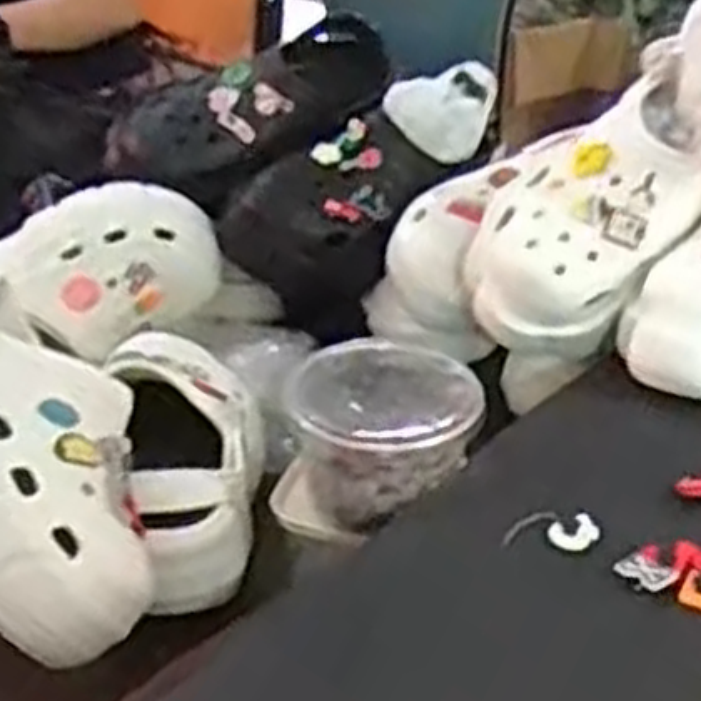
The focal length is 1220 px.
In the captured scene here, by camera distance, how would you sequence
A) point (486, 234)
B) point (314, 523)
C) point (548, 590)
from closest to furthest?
1. point (548, 590)
2. point (314, 523)
3. point (486, 234)

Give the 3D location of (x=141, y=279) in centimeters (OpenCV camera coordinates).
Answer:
(-16.2, -5.5, 95.7)

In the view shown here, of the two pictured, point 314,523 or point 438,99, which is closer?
point 314,523

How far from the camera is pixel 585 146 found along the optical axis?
2.677 ft

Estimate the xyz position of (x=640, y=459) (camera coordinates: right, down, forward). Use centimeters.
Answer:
(16.6, 6.2, 68.6)

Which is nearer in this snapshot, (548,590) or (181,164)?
(548,590)

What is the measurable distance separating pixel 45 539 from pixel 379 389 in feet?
0.720

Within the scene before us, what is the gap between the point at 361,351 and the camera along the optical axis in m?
0.739

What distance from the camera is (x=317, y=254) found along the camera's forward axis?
3.233 feet

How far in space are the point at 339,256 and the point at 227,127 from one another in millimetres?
152

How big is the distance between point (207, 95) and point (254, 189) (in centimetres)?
11.0

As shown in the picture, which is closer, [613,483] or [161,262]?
[613,483]

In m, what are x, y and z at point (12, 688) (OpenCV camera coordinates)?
(-0.187, 0.187, 0.676)

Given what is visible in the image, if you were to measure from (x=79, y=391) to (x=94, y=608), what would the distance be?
125mm

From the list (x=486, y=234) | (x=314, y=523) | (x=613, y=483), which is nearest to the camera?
(x=613, y=483)

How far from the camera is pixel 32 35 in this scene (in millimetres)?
1676

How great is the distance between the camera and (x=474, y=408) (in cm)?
69.4

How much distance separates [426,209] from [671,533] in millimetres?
394

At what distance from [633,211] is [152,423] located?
1.093 feet

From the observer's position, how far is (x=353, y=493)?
2.326 ft

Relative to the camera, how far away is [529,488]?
67.3cm

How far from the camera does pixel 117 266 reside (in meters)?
0.942

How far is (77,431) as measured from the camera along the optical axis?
2.185ft
